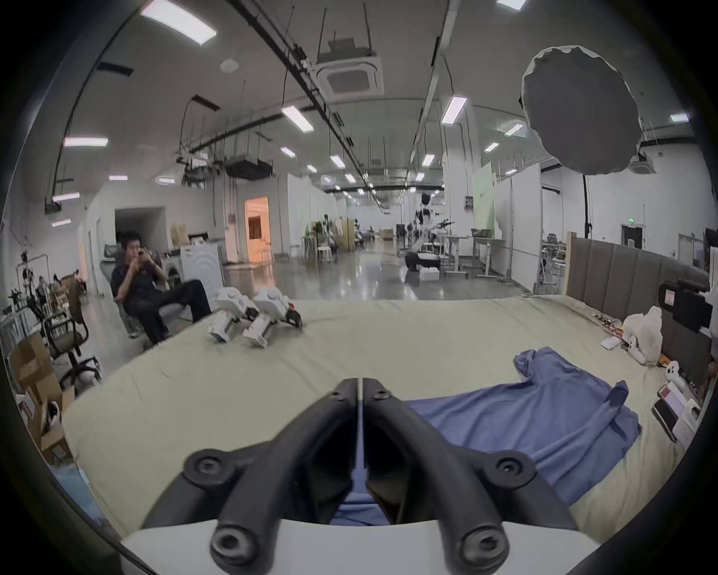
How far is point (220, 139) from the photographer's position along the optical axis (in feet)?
12.489

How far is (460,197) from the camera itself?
504.9 cm

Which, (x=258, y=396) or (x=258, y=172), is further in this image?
(x=258, y=172)

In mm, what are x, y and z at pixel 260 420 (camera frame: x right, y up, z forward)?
(-195, -262, 335)

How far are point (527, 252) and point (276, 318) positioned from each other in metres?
3.179

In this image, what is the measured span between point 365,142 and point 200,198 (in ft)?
19.961

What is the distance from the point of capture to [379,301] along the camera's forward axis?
101.4 centimetres

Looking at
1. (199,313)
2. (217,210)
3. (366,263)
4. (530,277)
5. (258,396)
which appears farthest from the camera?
(217,210)

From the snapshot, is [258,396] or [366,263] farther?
[366,263]

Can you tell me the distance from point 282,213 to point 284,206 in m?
0.243

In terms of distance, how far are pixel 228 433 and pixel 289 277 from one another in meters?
4.209

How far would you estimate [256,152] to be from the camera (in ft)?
18.254

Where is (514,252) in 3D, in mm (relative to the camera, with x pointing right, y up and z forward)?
(2480, 568, 2774)

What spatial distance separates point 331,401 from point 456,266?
13.047ft

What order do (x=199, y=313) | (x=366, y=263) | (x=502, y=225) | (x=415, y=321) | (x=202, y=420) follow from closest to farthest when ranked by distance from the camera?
(x=202, y=420)
(x=415, y=321)
(x=199, y=313)
(x=502, y=225)
(x=366, y=263)

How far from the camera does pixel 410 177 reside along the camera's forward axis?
22.174ft

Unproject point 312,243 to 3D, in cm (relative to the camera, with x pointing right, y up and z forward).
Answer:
(-145.9, 136.1, 633.9)

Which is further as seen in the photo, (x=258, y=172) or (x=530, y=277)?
(x=258, y=172)

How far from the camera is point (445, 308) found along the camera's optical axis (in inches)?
35.26

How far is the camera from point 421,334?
0.679 metres

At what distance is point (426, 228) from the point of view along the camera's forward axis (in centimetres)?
380.4

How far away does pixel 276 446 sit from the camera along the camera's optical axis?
0.178 ft

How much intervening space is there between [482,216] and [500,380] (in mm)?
4019
